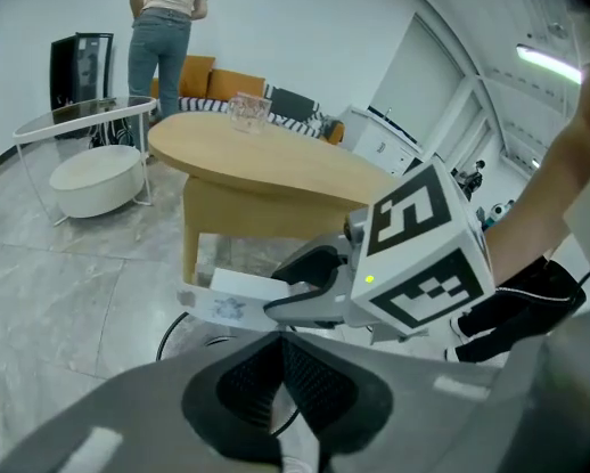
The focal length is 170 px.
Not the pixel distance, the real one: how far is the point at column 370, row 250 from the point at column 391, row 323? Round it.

5 centimeters.

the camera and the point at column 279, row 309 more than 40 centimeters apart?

No.

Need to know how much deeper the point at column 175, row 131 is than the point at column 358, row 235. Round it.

13 centimeters.

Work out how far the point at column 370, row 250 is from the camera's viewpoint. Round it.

10 centimeters.

